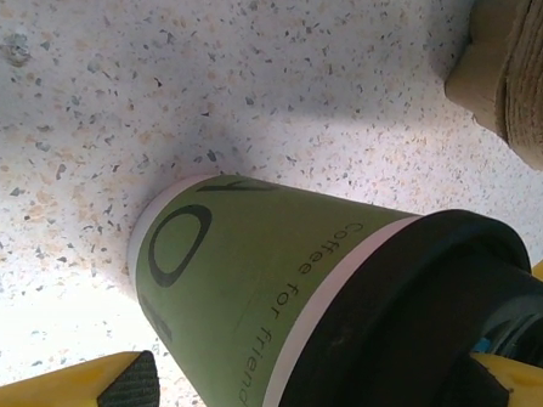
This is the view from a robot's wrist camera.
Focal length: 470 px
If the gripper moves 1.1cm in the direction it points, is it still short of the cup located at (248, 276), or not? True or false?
true

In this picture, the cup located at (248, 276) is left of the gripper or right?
That's left.

